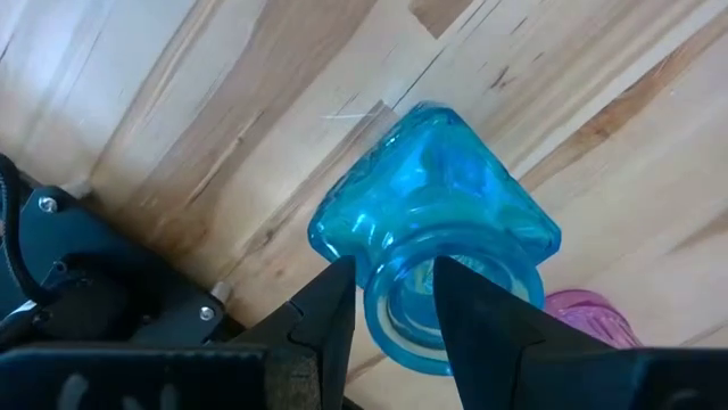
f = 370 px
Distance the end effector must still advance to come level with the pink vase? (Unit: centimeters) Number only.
9.8
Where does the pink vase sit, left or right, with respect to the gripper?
right
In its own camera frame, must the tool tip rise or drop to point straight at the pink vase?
down
